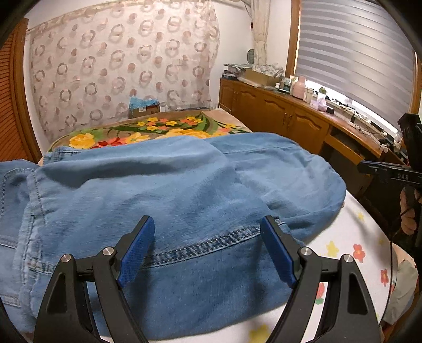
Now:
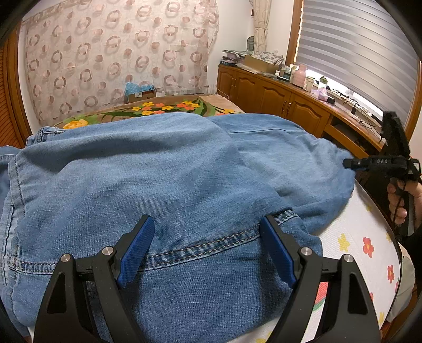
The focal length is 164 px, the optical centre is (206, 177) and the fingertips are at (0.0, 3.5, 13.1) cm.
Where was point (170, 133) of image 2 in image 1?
[176, 157]
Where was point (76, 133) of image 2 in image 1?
[93, 154]
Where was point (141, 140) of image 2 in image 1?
[151, 163]
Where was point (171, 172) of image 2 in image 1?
[177, 189]
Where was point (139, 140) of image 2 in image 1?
[149, 163]
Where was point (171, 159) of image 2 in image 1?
[176, 179]
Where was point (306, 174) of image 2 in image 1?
[298, 189]
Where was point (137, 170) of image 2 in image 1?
[148, 187]
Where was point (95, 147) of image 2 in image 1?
[112, 168]
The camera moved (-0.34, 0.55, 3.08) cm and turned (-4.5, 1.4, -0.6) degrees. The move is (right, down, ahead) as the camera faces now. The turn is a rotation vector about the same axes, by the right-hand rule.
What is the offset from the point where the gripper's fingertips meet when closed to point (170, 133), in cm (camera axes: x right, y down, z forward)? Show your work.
Match in image 1: (176, 157)
Lens distortion: too large to triangulate
Estimated depth ~ 16.6 cm
Right of the camera ~ -3.8 cm
Down from the camera ~ -4.7 cm
From the fingertips = (right, down, depth) - fingertips = (-3.8, -4.7, 16.6) - (0.0, 3.5, 13.1) = (-3.8, -8.2, 3.5) cm
Would the fingertips close on that exact spot? no
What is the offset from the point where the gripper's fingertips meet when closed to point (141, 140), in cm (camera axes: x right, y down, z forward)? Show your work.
Match in image 1: (151, 163)
Lens distortion: small
Without the rotation = (151, 163) rotated by (4.5, -1.4, 0.6) degrees = (146, 149)
Parallax in y = 149 - 140 = 9 px, too small to triangulate
Estimated depth ~ 15.4 cm
Right of the camera ~ -6.6 cm
Down from the camera ~ -3.8 cm
From the fingertips = (right, down, depth) - fingertips = (-6.6, -3.8, 15.4) - (0.0, 3.5, 13.1) = (-6.6, -7.3, 2.3) cm
Would the fingertips close on that exact spot? no
